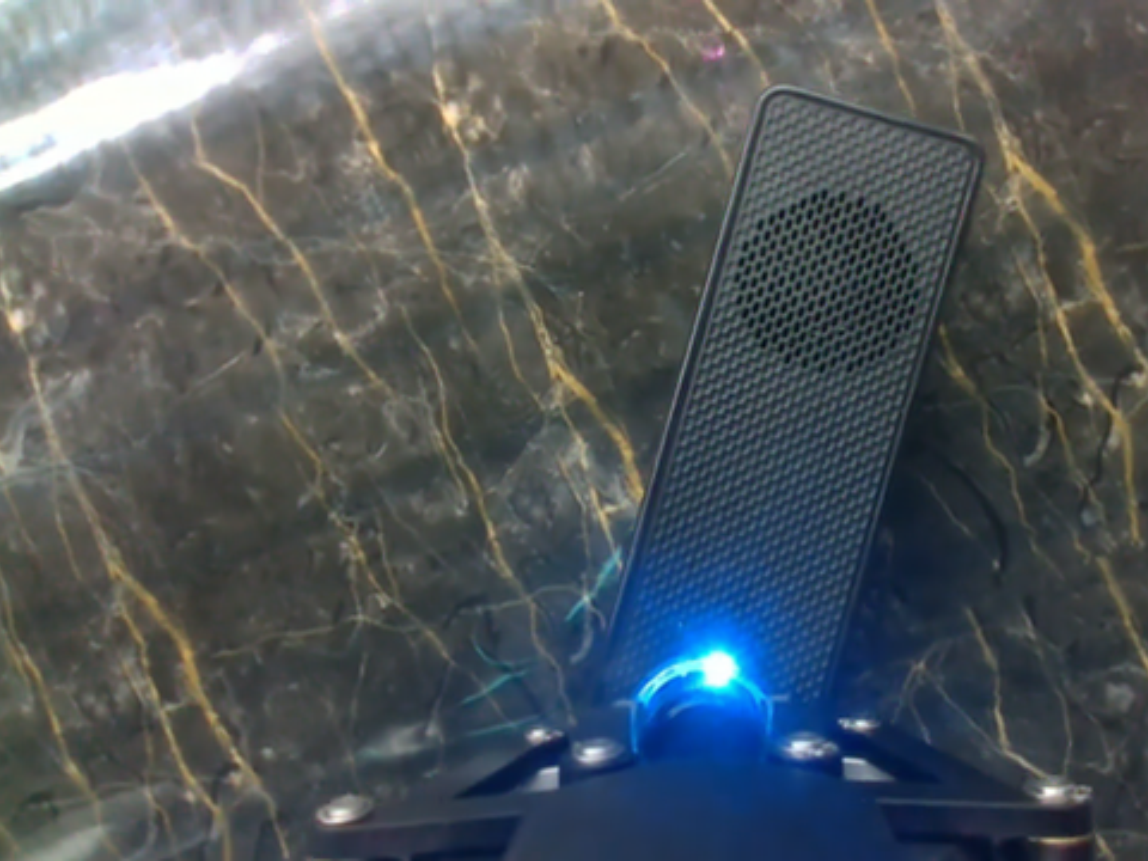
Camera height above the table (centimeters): 31.7
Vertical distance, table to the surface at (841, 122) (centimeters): 5.8
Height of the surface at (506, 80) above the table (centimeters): 0.0
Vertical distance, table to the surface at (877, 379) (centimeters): 5.6
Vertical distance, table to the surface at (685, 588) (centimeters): 5.7
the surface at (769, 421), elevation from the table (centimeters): 5.7
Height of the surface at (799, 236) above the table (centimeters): 5.8
